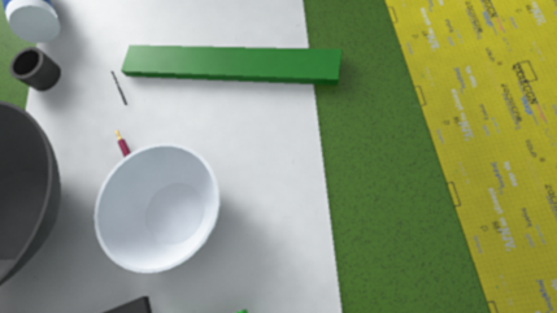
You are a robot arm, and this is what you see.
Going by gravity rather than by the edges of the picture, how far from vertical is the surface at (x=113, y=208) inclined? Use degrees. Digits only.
25

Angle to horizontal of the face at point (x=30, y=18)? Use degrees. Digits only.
90

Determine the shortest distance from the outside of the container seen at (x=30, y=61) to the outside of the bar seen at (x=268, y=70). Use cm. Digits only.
8.3

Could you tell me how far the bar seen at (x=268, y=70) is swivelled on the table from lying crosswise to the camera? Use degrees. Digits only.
9

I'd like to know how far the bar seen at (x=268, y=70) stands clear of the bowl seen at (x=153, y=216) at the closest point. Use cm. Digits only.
9.1

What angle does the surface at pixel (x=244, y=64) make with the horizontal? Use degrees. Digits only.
0

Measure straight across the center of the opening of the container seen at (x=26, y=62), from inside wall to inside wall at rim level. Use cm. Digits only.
3.3

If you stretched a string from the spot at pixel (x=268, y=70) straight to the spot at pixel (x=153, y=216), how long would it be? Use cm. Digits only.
17.5

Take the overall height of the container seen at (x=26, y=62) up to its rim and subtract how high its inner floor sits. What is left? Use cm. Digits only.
2.2

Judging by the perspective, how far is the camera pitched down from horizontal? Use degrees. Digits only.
66

